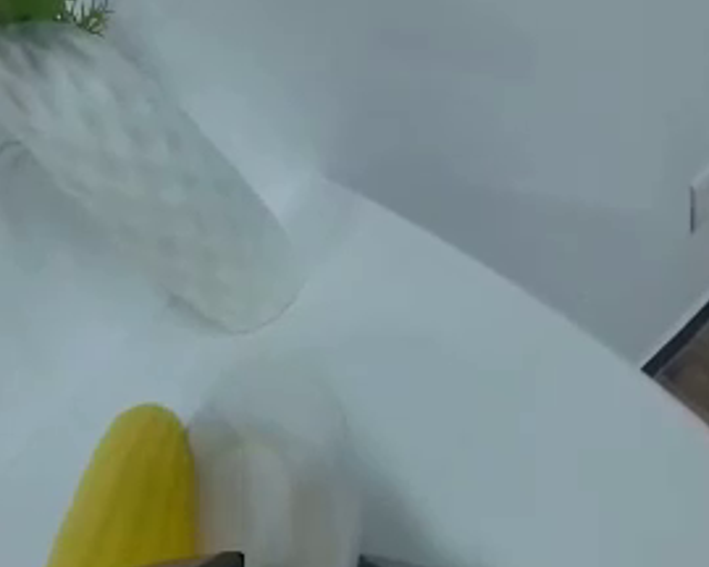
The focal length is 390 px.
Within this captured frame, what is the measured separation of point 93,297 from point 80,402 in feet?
0.36

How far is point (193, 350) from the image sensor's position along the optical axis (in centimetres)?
26.5

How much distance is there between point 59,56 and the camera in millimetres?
138

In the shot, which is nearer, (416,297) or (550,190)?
(416,297)

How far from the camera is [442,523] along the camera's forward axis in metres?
0.11

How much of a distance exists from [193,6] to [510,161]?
339 mm

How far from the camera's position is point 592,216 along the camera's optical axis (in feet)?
1.70

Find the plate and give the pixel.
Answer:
(284, 481)

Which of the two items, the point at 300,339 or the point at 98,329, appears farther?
the point at 98,329

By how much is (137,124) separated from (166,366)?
18.0cm

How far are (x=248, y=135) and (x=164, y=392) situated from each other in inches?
8.52

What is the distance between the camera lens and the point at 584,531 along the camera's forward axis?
0.09 metres

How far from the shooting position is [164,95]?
0.17 meters

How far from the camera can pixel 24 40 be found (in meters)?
0.13

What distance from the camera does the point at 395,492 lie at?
12.3 cm

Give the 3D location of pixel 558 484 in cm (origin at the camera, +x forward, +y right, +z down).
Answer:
(10.1, 6.1, 5.5)

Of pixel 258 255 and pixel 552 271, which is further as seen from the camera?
pixel 552 271

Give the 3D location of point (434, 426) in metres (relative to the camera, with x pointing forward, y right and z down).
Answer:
(0.135, 0.030, 0.050)
